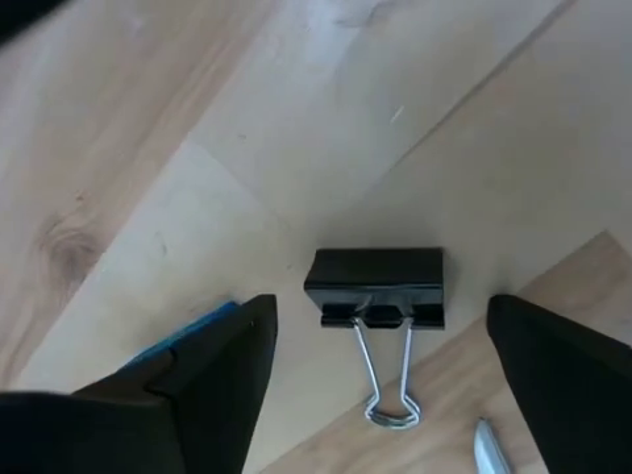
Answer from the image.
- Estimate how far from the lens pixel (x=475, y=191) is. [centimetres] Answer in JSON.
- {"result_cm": 8.2}
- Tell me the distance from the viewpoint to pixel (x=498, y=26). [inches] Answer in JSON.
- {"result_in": 2.8}
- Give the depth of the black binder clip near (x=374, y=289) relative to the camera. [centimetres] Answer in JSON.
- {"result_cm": 8.9}
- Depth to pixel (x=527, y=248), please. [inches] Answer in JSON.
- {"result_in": 3.3}
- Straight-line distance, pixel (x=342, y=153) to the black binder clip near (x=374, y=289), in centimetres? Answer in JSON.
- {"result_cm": 2.9}
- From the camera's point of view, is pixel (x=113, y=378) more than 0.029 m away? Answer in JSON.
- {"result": true}
